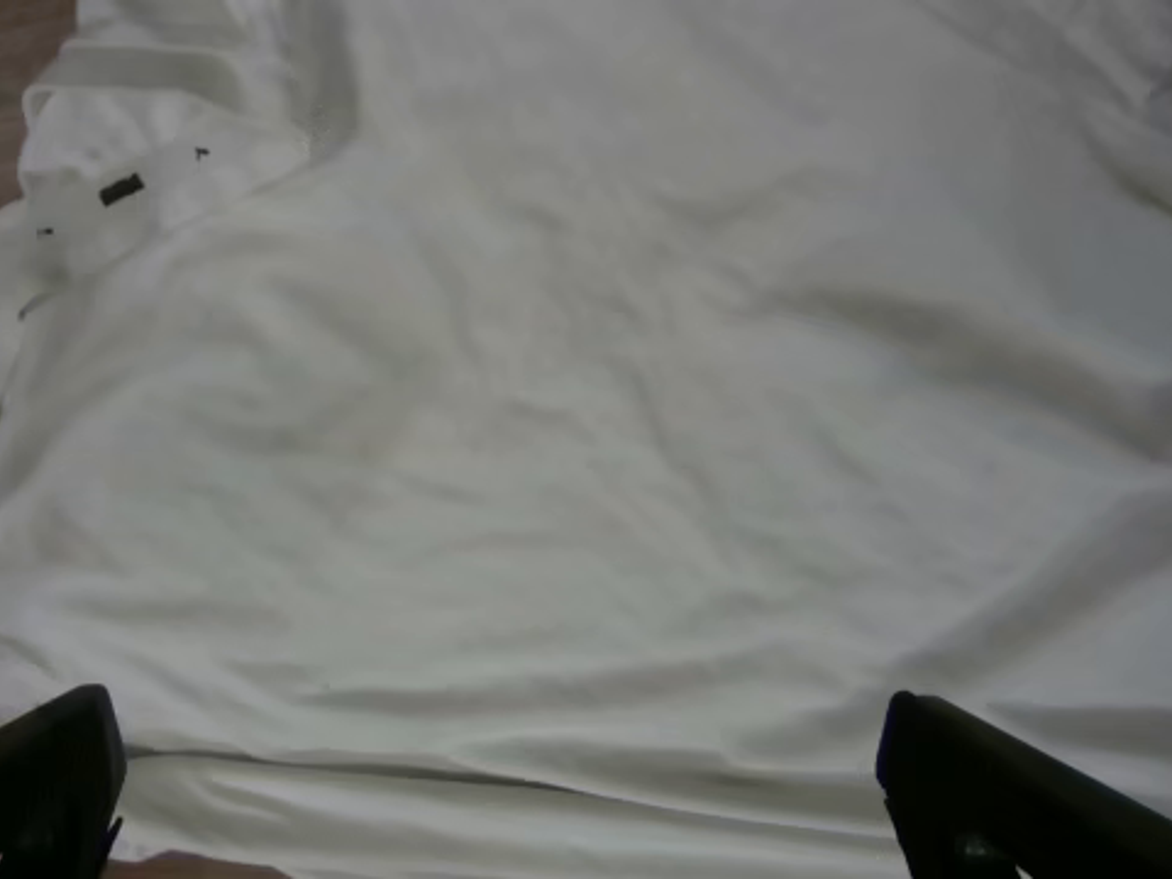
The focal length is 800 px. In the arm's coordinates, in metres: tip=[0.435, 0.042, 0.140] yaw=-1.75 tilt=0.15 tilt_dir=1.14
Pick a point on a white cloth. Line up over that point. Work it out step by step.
White cloth: pixel (648, 379)
Going straight down, the gripper lands at: (592, 363)
Gap right in the image ≈ 0.016 m
Gap up in the image ≈ -0.004 m
Image right, in the arm's axes = (cos(yaw), sin(yaw)) = (cos(-1.75), sin(-1.75)) = (-0.178, -0.984)
Image up, in the arm's axes = (-sin(yaw), cos(yaw)) = (0.984, -0.178)
Move = gap right × image right + gap up × image up = 0.016 × (-0.178, -0.984) + (-0.004) × (0.984, -0.178) = (-0.007, -0.015) m
Goal = tip + move = (0.435, 0.042) + (-0.007, -0.015) = (0.428, 0.027) m
Length of the move = √((-0.007)² + (-0.015)²) = 0.017 m
Already lined up (within 0.02 m)? 0.017 < 0.02, so yes
